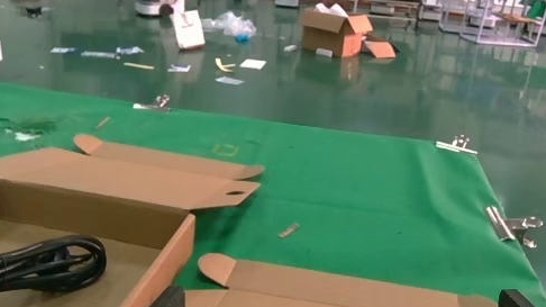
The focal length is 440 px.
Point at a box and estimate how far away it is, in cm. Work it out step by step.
Position in the image: (337, 34)
Edges: (303, 30), (361, 37)
Apparent size = sqrt((361 - 303)^2 + (37 - 30)^2) = 58 px
Actual size ≈ 59.6 cm
Depth = focal length * actual size / apparent size = 440 * 59.6 / 58 = 452.1 cm
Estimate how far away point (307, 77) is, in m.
3.79
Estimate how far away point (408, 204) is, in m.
0.63
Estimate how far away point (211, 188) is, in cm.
57.3
